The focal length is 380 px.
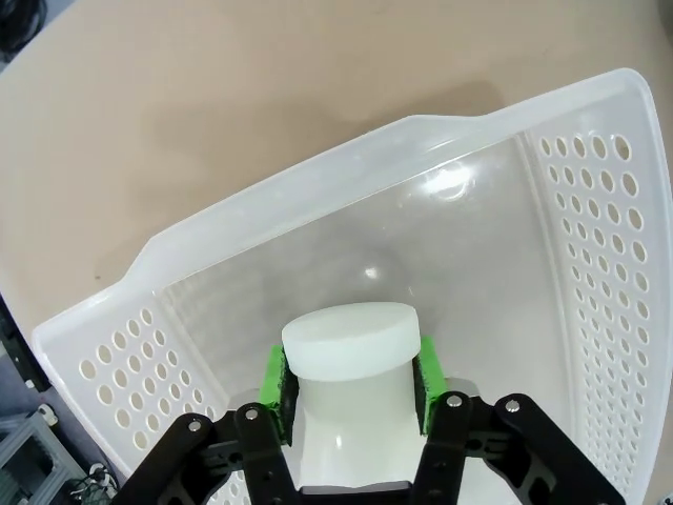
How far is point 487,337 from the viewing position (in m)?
0.173

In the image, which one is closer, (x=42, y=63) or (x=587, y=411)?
(x=42, y=63)

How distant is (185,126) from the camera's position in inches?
5.88

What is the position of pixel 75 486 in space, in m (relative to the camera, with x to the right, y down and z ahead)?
(-1.204, 1.055, 1.235)

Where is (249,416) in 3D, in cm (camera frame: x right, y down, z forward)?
(-2.6, 4.8, 10.9)

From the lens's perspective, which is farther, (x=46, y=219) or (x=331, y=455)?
(x=46, y=219)

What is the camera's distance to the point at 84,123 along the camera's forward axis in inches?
5.82

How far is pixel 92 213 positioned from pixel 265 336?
0.348 ft

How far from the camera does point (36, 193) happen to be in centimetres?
15.8

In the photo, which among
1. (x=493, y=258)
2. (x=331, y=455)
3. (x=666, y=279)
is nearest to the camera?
(x=666, y=279)

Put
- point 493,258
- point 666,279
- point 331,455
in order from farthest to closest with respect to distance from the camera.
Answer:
point 493,258, point 331,455, point 666,279

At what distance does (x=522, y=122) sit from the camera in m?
0.079

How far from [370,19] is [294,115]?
5.2cm

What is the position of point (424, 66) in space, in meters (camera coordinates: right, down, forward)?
(0.036, -0.079, 0.141)

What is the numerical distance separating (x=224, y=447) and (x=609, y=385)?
174mm

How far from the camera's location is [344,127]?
0.149 metres

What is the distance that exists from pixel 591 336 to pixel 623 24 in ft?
0.521

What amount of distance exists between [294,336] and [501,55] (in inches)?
5.62

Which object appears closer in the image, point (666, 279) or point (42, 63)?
point (666, 279)

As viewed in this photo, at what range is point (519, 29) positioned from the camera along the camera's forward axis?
0.435ft

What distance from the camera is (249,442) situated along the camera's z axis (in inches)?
3.74

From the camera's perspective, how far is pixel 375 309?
140 millimetres

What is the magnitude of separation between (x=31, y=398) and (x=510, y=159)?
1936mm
